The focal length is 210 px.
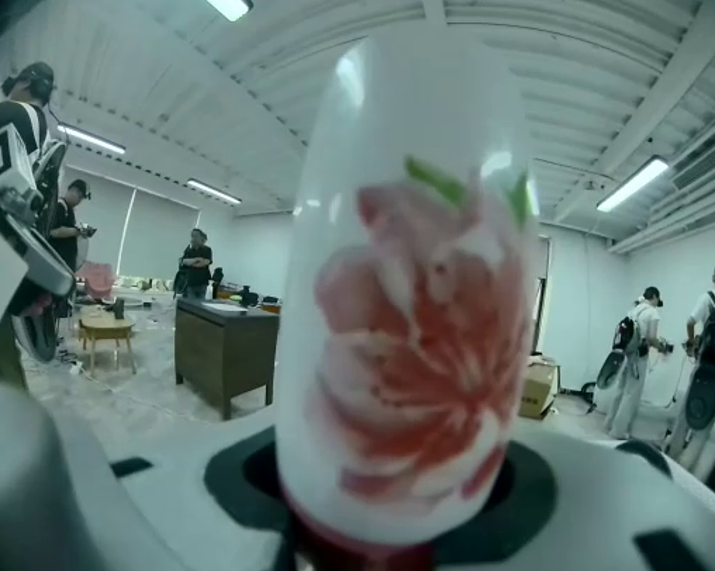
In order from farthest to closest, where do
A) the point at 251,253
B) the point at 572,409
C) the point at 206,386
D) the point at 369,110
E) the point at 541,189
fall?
1. the point at 251,253
2. the point at 541,189
3. the point at 572,409
4. the point at 206,386
5. the point at 369,110

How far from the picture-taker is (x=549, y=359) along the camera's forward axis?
1679 mm

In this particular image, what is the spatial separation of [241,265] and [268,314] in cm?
441.0

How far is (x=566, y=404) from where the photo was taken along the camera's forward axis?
5.785 feet

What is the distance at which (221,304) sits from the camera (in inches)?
66.02

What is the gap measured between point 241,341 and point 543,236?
171.00 inches

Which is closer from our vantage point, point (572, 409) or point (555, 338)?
point (572, 409)

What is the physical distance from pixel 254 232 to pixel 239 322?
4525 millimetres

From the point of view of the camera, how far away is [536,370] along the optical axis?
5.356 feet

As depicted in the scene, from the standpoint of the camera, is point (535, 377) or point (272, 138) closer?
point (535, 377)

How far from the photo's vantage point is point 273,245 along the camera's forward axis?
4.836m

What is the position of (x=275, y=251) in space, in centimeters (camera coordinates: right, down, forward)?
(-188.1, -79.3, 480.6)

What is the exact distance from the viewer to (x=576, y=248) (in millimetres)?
2445

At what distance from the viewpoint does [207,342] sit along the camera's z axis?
1319 mm

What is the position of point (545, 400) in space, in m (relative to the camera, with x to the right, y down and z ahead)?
(1.919, 1.178, 1.501)

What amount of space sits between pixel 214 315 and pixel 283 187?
141.99 inches

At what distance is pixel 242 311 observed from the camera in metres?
1.526

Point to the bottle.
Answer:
(413, 298)
